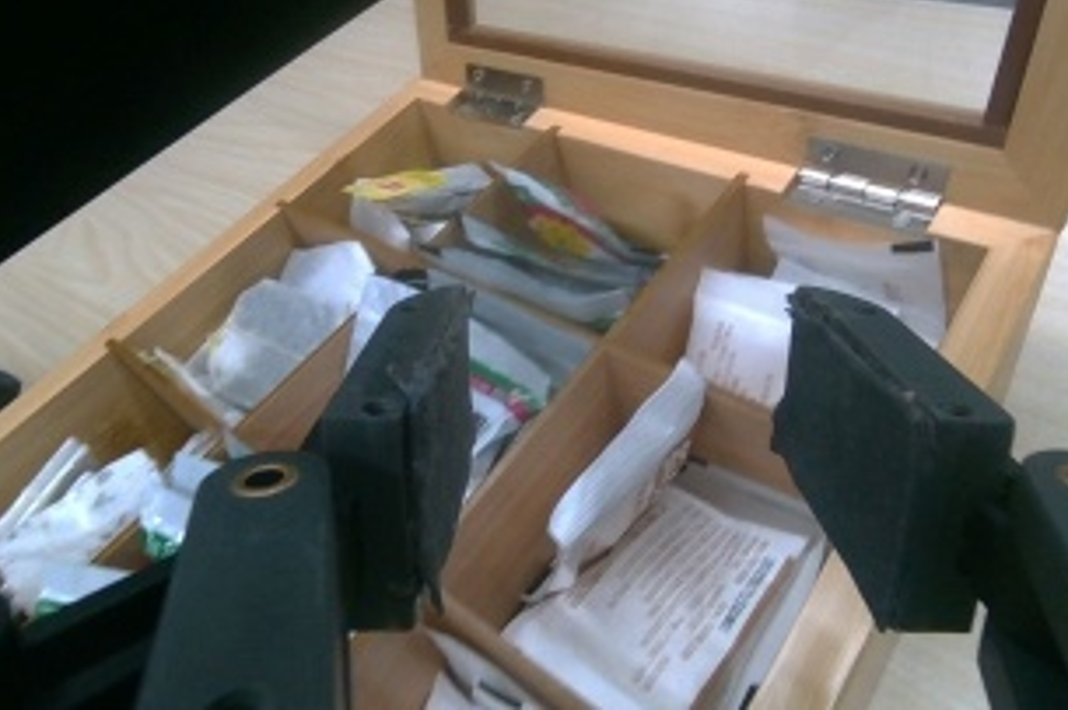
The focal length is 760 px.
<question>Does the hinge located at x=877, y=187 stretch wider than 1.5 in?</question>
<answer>no</answer>
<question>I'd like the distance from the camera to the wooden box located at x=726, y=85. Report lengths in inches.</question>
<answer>around 8.9 in</answer>
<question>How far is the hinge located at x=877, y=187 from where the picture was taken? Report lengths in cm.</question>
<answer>around 20.5 cm</answer>
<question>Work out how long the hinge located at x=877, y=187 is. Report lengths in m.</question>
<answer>around 0.038 m</answer>
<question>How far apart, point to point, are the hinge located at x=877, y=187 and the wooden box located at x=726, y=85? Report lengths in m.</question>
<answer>around 0.053 m</answer>
